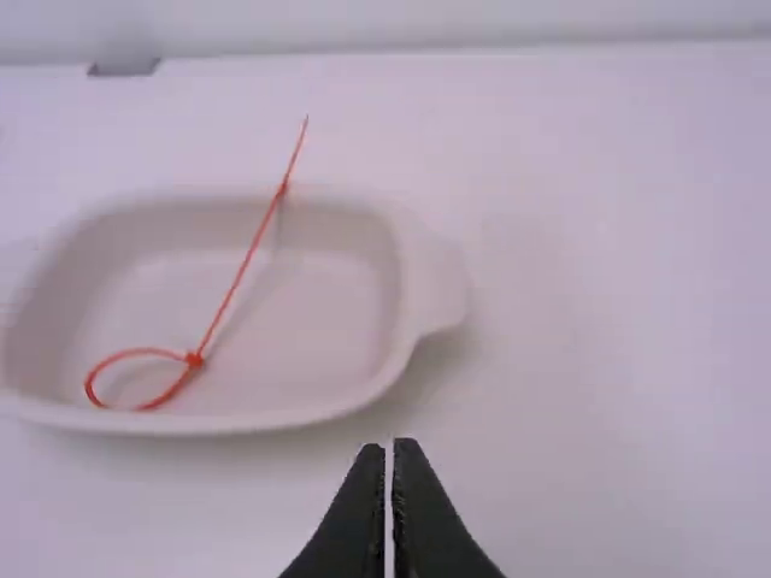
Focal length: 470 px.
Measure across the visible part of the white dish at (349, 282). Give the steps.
True span ~ 21.6 cm
Edge pixels: (10, 324), (466, 296)
Apparent span = sqrt((466 - 10)**2 + (324 - 296)**2) = 457 px
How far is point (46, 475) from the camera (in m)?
0.207
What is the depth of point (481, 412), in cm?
22.0
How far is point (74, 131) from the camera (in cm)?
38.4
